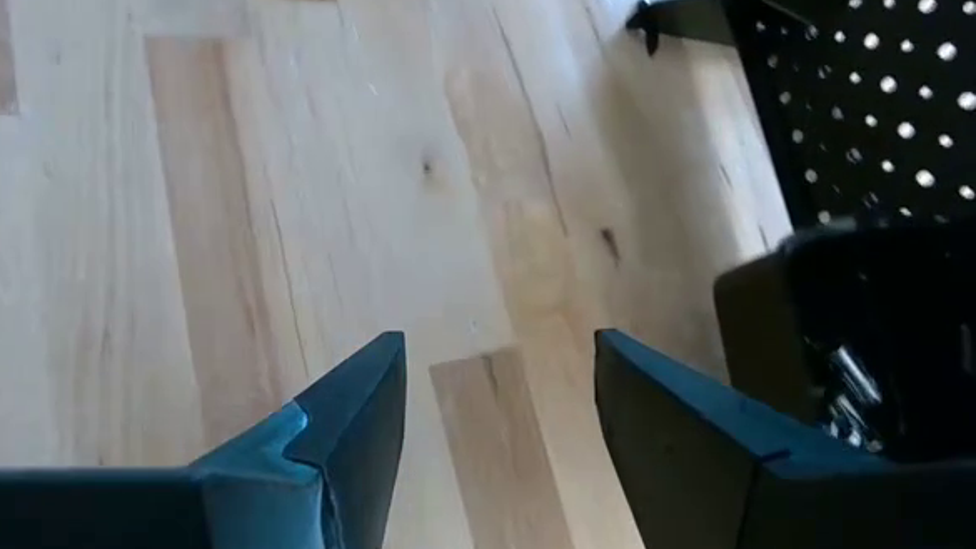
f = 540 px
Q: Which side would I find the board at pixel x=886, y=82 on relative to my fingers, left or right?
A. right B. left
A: A
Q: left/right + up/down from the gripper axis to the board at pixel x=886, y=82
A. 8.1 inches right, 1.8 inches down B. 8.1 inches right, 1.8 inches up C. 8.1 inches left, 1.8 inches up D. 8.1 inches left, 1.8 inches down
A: B
